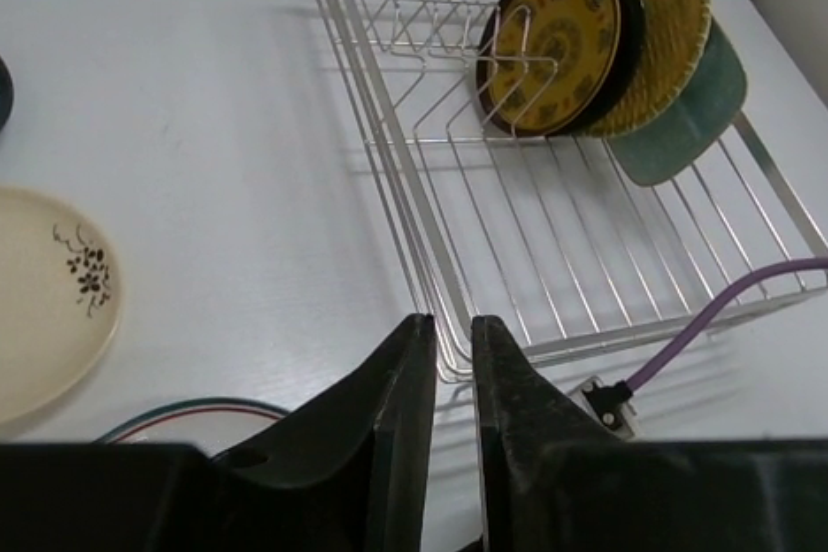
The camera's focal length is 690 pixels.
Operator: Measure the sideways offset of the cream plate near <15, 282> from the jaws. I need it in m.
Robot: 0.261 meters to the left
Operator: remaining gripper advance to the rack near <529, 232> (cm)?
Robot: 28.3 centimeters
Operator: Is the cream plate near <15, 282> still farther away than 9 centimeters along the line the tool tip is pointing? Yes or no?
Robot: Yes
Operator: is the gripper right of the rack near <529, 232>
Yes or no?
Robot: No
